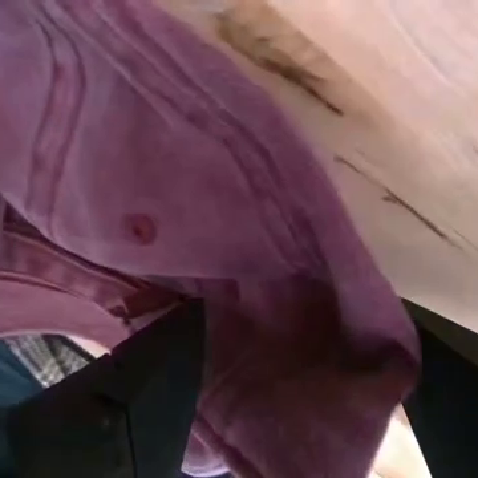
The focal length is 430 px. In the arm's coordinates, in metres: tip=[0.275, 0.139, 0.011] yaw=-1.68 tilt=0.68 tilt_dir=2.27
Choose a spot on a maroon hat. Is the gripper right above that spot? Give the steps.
Maroon hat: pixel (306, 359)
Where the gripper would land: (301, 313)
Gap right in the picture ≈ 0.006 m
Gap up in the picture ≈ -0.004 m
Picture right, in the arm's axes = (cos(yaw), sin(yaw)) = (cos(-1.68), sin(-1.68)) = (-0.109, -0.994)
Picture up, in the arm's axes = (-sin(yaw), cos(yaw)) = (0.994, -0.109)
Move = gap right × picture right + gap up × picture up = 0.006 × (-0.109, -0.994) + (-0.004) × (0.994, -0.109) = (-0.005, -0.006) m
New position = tip + move = (0.275, 0.139) + (-0.005, -0.006) = (0.270, 0.133) m
Length of the move = √((-0.005)² + (-0.006)²) = 0.008 m
Lined up (within 0.02 m)? 0.008 < 0.02, so yes
